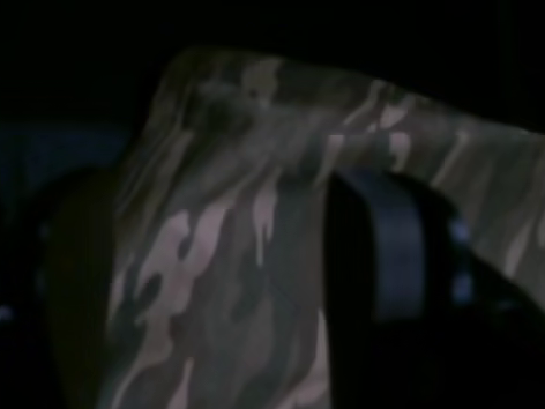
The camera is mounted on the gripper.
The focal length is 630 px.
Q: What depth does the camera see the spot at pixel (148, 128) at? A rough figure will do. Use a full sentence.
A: In camera coordinates, the spot at pixel (148, 128) has a depth of 0.30 m.
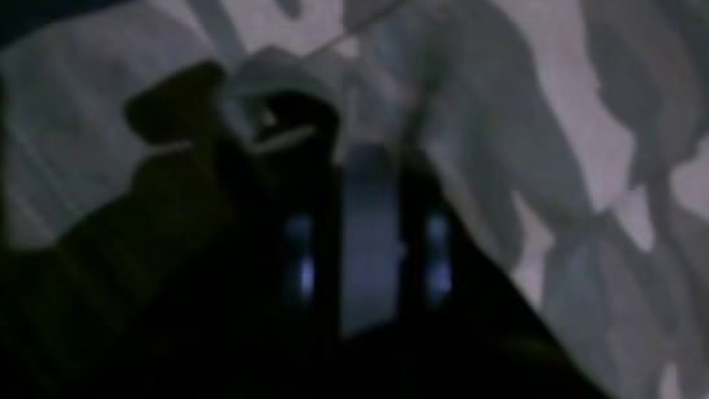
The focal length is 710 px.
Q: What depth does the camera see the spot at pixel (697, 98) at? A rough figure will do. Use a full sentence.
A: In camera coordinates, the spot at pixel (697, 98) has a depth of 0.16 m.
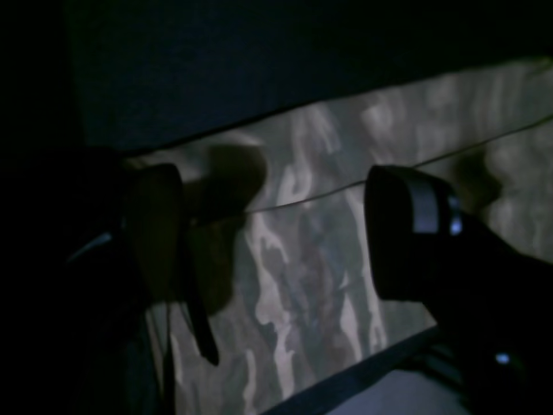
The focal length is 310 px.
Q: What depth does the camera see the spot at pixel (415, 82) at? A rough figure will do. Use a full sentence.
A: In camera coordinates, the spot at pixel (415, 82) has a depth of 0.22 m.
